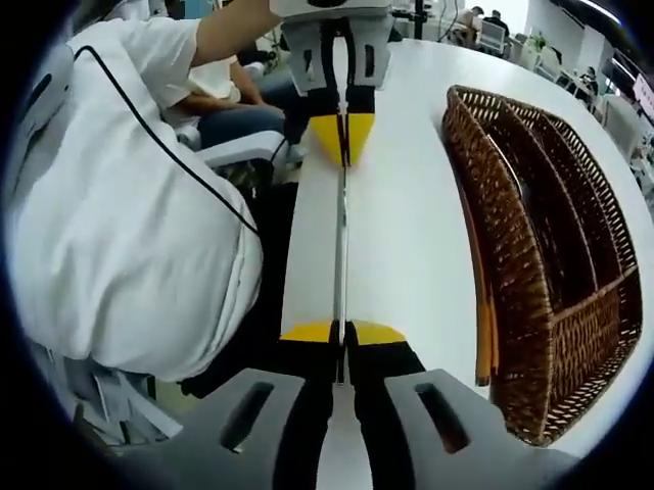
Report the depth value at the spot at pixel (318, 235). Give it in inches.
Answer: 6.5
What's the range from the camera to the spot at pixel (212, 218) in inches?
Answer: 8.8
At what distance from the camera does the spot at pixel (448, 192) appear in inches?
Answer: 7.0
